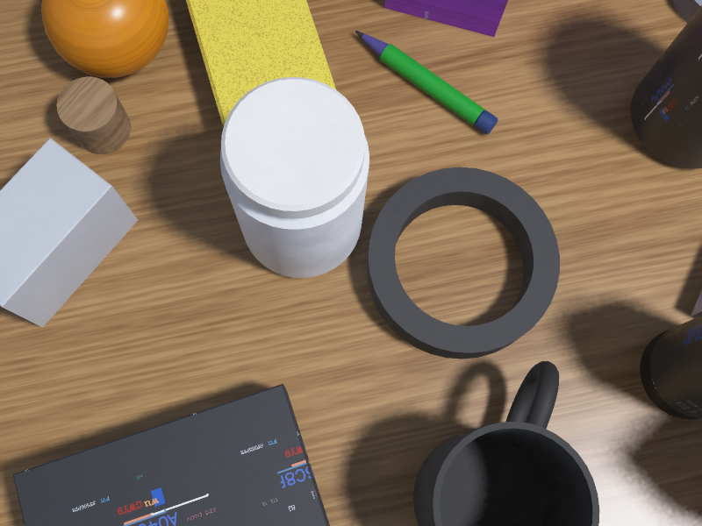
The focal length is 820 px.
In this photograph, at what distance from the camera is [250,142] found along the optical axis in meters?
0.355

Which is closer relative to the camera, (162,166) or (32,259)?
(32,259)

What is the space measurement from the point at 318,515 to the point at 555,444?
0.384ft

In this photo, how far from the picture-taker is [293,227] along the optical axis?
36.6 centimetres

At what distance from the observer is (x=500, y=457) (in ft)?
1.439

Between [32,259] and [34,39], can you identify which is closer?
[32,259]

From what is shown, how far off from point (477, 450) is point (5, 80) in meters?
0.351

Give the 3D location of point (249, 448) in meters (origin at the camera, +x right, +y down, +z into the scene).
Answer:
(-0.049, 0.090, 0.397)

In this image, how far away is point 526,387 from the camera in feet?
1.378

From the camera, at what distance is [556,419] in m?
0.449

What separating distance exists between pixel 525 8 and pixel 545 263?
17.3 cm

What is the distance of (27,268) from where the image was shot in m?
0.401

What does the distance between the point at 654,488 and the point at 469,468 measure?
101 millimetres

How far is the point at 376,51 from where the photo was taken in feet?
1.617

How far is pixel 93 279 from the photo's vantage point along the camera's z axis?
461 mm

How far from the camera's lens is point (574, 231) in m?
0.476

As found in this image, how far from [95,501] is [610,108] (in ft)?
1.195

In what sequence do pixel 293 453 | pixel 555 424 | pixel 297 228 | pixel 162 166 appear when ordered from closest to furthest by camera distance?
pixel 297 228 → pixel 293 453 → pixel 555 424 → pixel 162 166

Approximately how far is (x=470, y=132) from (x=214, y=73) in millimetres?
154

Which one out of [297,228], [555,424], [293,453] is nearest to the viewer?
[297,228]

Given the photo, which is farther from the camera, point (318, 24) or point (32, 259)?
point (318, 24)

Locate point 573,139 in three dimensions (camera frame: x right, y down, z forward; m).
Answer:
(0.134, -0.074, 0.490)

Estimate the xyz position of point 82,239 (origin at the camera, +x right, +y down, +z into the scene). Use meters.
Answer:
(-0.140, -0.012, 0.425)
